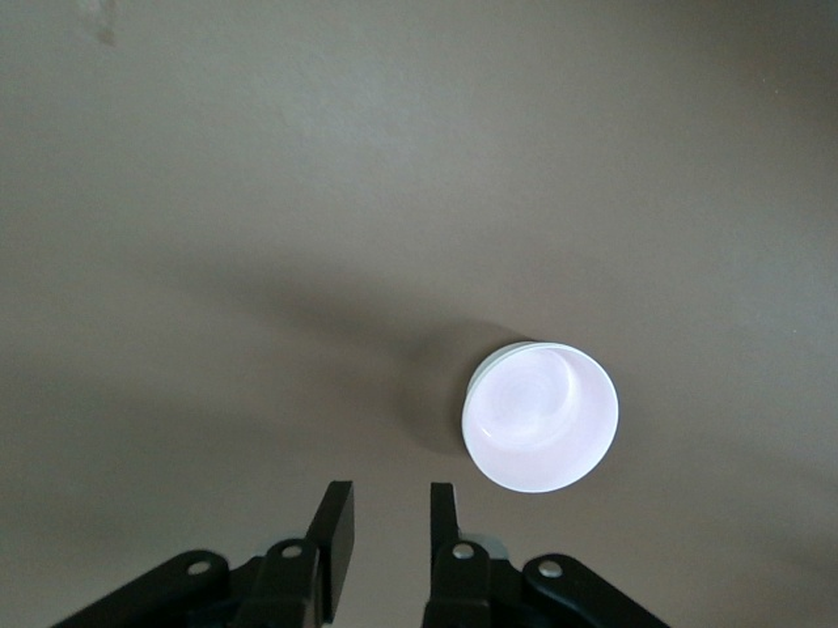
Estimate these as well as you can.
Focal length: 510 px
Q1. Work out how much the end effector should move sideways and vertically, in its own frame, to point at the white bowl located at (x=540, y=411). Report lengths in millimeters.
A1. 107 mm to the right, then 36 mm down

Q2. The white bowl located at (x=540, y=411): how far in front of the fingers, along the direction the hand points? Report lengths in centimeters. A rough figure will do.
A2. approximately 25 cm

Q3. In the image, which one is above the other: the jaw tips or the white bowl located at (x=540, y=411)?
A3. the white bowl located at (x=540, y=411)

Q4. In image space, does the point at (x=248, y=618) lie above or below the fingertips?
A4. below

